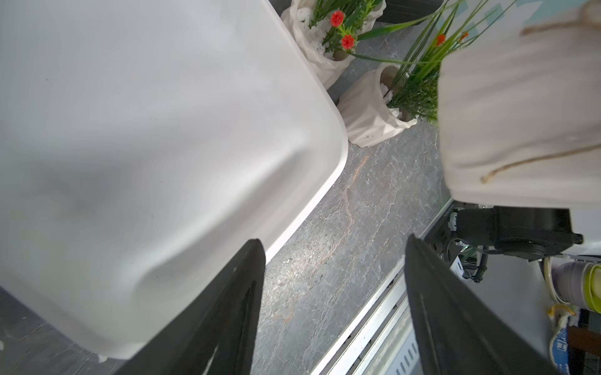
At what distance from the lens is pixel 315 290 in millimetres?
270

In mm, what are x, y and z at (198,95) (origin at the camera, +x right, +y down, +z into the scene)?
(-118, -92, 241)

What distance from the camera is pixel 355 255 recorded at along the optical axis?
313mm

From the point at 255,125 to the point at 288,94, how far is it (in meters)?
0.054

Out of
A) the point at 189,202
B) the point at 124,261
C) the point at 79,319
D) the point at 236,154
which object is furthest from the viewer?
the point at 236,154

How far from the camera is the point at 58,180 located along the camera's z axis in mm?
161

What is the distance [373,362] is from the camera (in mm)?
289

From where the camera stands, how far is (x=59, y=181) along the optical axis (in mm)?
161

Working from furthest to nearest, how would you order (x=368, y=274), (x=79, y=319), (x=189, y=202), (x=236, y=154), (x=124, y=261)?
(x=368, y=274), (x=236, y=154), (x=189, y=202), (x=124, y=261), (x=79, y=319)

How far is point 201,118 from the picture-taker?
0.237 metres

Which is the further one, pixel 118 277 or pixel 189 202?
pixel 189 202

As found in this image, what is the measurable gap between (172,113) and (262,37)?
0.401 feet

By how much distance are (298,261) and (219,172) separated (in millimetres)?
140

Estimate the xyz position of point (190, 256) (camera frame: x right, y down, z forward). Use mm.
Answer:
(-106, 68, 200)

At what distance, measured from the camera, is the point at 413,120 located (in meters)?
0.271

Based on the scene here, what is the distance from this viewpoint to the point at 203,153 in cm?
22.9

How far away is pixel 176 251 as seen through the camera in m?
0.195

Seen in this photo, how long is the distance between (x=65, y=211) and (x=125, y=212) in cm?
3.5

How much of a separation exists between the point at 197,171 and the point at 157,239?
0.070m

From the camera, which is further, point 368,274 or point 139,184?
point 368,274

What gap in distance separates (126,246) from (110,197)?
0.041m

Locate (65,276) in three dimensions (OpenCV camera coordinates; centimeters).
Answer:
(-17.0, 6.5, 15.1)

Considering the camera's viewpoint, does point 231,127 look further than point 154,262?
Yes
